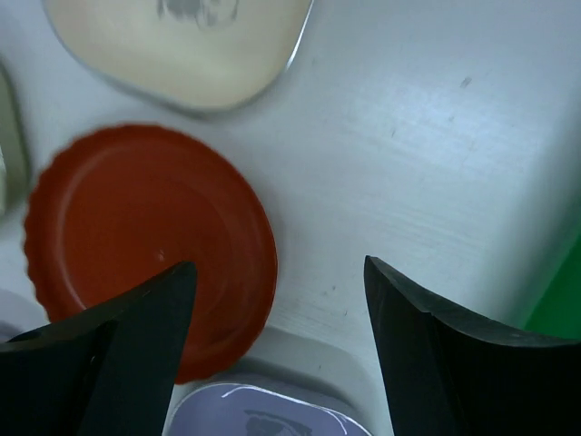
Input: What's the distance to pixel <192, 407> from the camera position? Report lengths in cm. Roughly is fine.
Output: 24 centimetres
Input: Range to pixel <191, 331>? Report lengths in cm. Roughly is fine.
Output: 25 centimetres
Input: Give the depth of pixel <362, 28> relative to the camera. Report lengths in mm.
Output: 198 millimetres
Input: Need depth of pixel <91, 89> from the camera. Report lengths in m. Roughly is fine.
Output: 0.23 metres
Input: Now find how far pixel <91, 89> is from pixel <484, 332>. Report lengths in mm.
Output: 252 millimetres
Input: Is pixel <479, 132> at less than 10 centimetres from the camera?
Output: No
